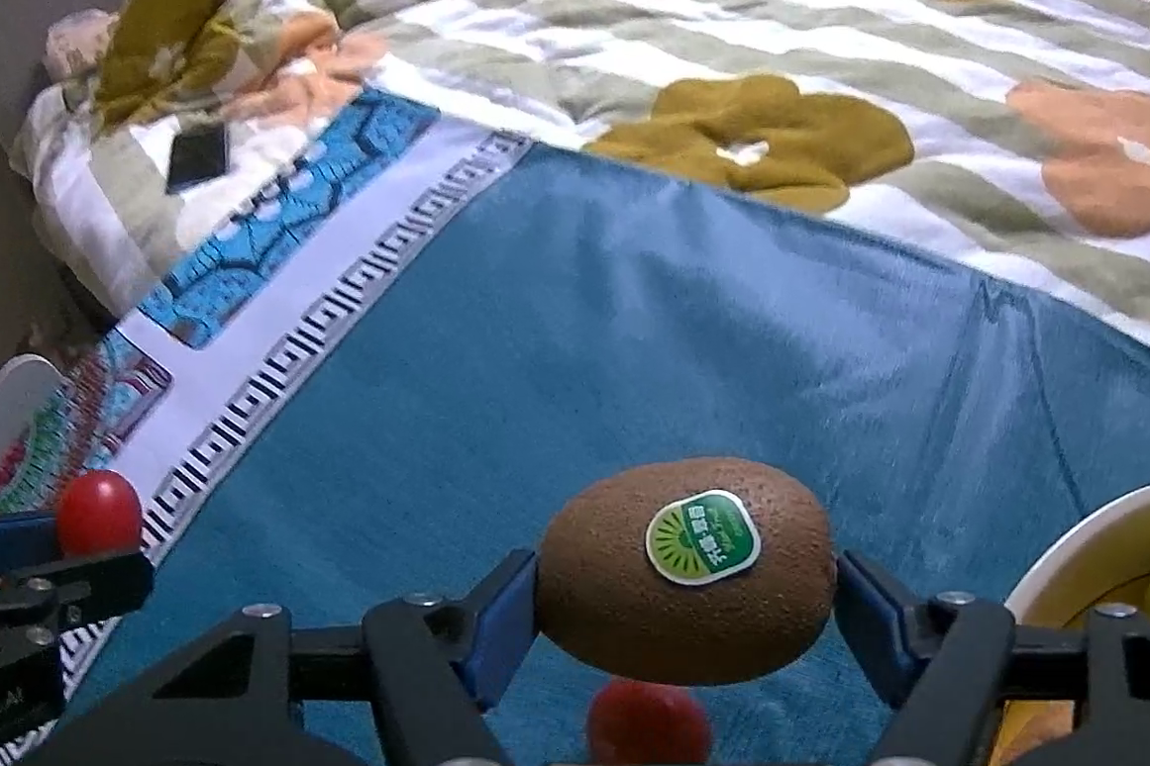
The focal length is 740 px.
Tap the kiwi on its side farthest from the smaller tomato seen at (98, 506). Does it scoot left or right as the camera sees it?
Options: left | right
left
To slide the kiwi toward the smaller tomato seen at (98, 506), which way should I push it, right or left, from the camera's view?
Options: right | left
left
